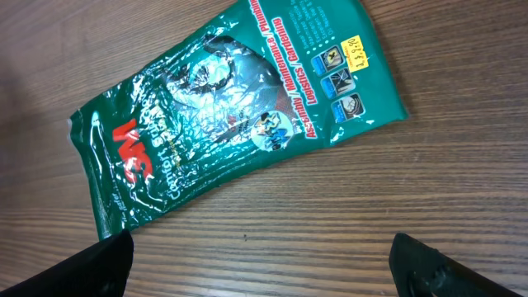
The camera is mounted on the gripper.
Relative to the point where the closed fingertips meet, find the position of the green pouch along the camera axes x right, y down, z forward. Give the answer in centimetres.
(0.8, -7.9, 9.8)
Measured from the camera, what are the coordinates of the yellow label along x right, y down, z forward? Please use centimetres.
(5.8, -6.5, 16.9)
